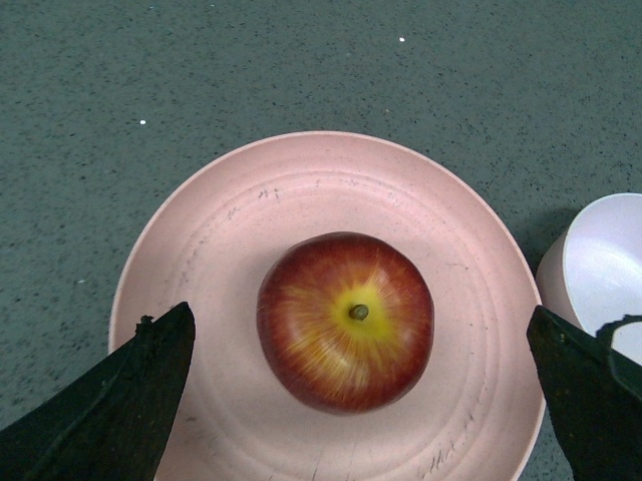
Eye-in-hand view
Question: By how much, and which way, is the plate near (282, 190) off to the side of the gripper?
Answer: About 3.3 cm left, I think.

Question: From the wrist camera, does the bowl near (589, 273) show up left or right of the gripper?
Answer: It's right for the bowl near (589, 273).

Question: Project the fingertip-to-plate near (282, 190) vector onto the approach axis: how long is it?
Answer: 14.9 cm forward.

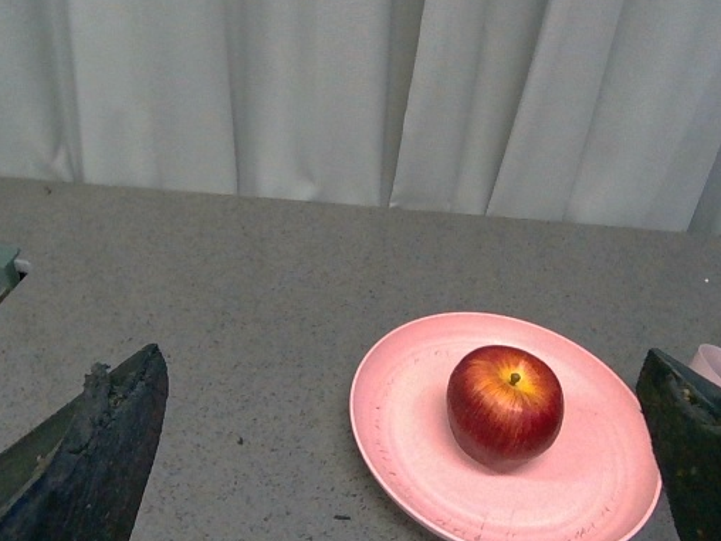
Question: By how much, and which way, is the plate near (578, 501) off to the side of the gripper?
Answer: About 15.0 cm right, I think.

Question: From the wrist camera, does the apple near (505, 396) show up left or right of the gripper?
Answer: It's right for the apple near (505, 396).

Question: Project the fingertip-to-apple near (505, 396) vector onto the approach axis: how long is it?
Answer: 19.9 cm forward.

